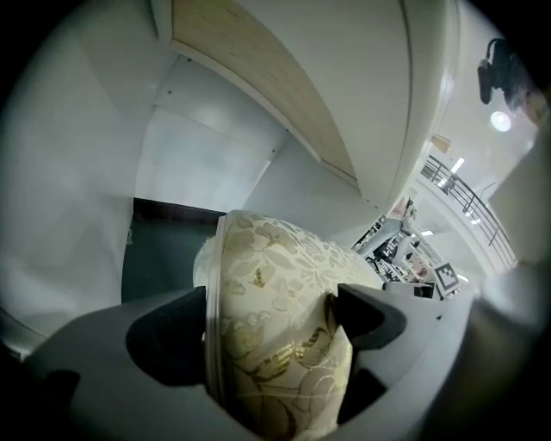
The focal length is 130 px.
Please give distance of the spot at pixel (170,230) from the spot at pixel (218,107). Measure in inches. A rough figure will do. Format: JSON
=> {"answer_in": 22}
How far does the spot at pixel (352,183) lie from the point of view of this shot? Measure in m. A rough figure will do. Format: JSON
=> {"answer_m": 0.38}
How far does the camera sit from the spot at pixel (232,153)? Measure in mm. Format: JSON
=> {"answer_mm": 552}
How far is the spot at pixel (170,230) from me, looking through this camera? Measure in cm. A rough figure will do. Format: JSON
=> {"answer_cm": 51}
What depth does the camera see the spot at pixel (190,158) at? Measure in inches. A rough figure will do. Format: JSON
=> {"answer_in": 18}
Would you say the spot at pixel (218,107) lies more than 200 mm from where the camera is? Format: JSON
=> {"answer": true}
